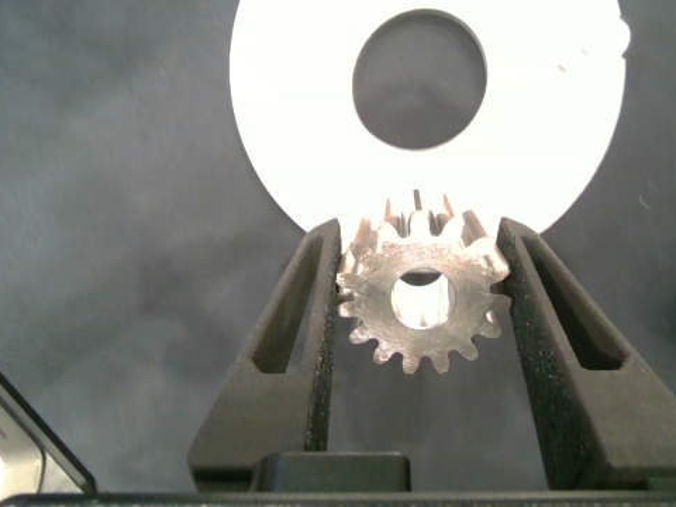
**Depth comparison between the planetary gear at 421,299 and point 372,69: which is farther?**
Point 372,69 is farther.

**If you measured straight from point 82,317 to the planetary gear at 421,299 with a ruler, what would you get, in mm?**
~173 millimeters

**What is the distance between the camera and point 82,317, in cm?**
About 21.6 centimeters from the camera.

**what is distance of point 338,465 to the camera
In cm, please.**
It's roughly 5.8 centimeters from the lens.

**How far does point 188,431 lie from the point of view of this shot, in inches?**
The camera is 8.7 inches from point 188,431.

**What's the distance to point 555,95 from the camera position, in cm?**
Looks like 15.3 centimeters.

